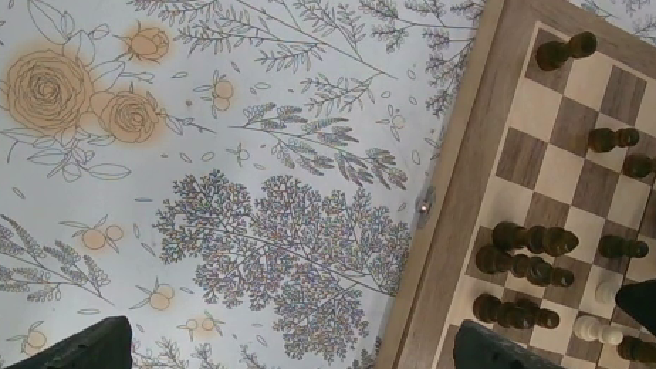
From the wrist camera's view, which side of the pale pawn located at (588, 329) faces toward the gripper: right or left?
left
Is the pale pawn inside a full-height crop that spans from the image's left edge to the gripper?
no
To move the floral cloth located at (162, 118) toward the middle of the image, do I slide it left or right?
right
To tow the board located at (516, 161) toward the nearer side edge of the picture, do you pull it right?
yes
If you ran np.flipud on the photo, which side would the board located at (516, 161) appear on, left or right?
right
